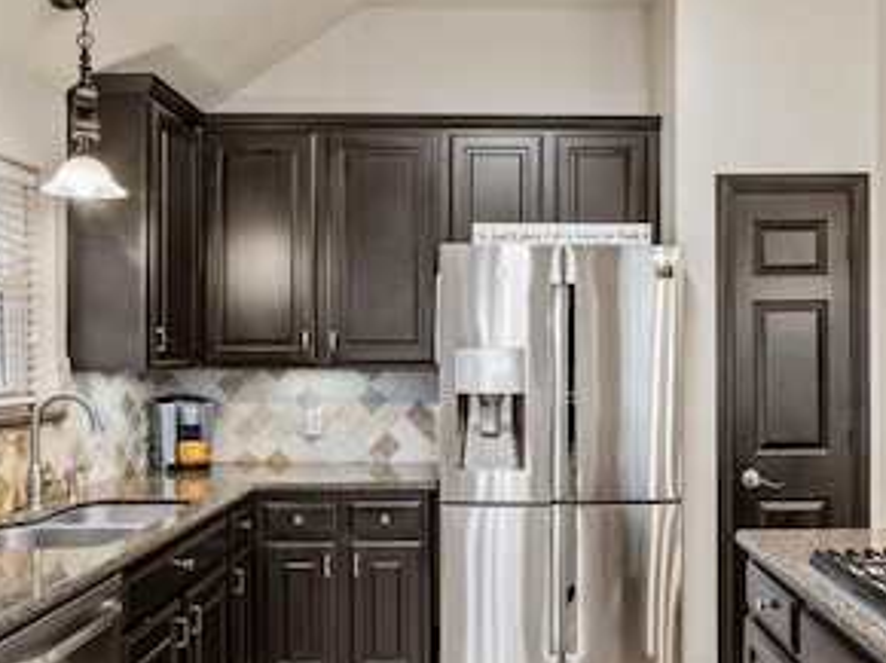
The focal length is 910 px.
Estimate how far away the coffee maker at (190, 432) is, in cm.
406.6
